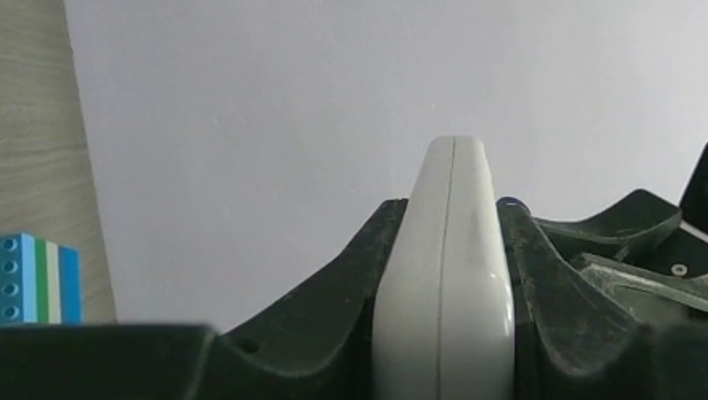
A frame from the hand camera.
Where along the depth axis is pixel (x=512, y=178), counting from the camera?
Somewhere near 0.840 m.
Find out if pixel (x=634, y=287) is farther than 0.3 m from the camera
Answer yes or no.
No.
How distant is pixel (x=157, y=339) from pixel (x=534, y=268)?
Approximately 0.068 m.
